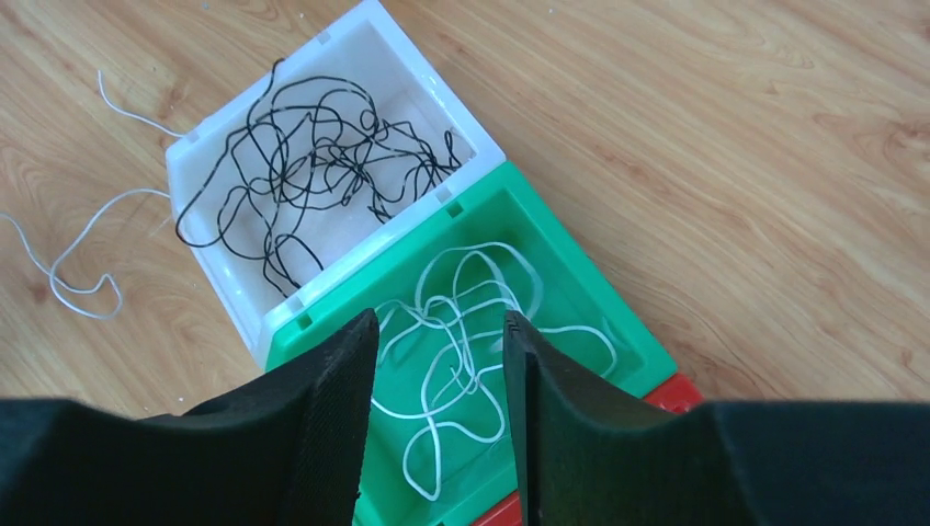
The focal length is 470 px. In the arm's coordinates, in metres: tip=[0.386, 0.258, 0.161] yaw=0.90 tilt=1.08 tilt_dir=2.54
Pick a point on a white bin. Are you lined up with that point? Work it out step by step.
White bin: at (363, 52)
Going straight down, the gripper lands at: (481, 339)
Error right in the image ≈ -0.059 m
Error up in the image ≈ 0.155 m
Image right, in the arm's axes = (cos(yaw), sin(yaw)) = (cos(0.90), sin(0.90)) = (0.622, 0.783)
Image up, in the arm's axes = (-sin(yaw), cos(yaw)) = (-0.783, 0.622)
Move = error right × image right + error up × image up = -0.059 × (0.622, 0.783) + 0.155 × (-0.783, 0.622) = (-0.158, 0.050) m
New position = tip + move = (0.386, 0.258) + (-0.158, 0.050) = (0.228, 0.308) m
Length of the move = √((-0.158)² + 0.050²) = 0.166 m
Lined up (within 0.02 m)? 0.166 ≥ 0.02, so no
